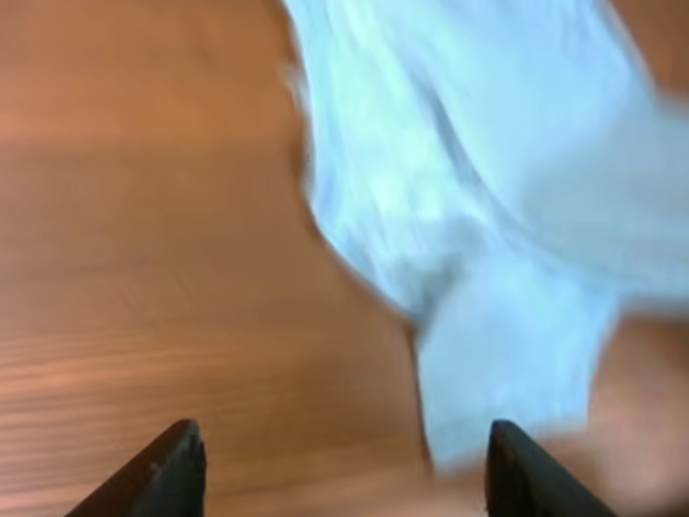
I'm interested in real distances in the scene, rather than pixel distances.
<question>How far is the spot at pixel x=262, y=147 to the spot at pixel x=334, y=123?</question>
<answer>5.5cm</answer>
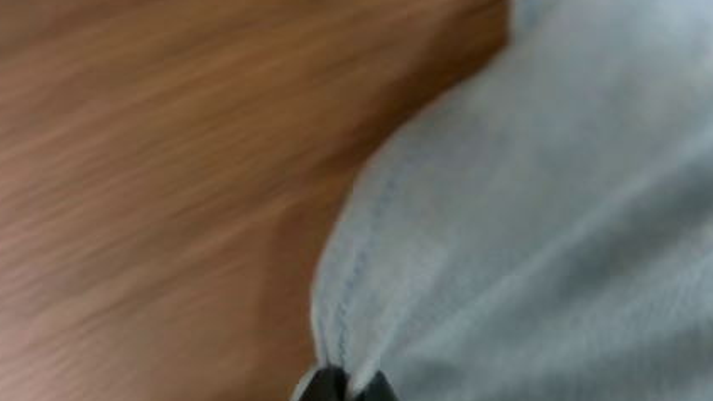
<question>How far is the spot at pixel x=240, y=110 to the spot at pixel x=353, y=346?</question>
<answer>4.8cm</answer>
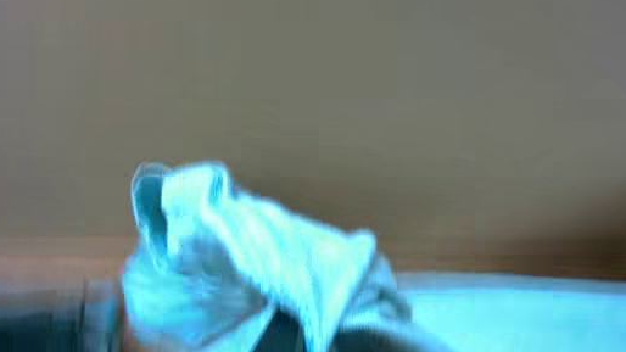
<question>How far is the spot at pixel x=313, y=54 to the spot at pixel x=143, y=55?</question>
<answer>16.6cm</answer>
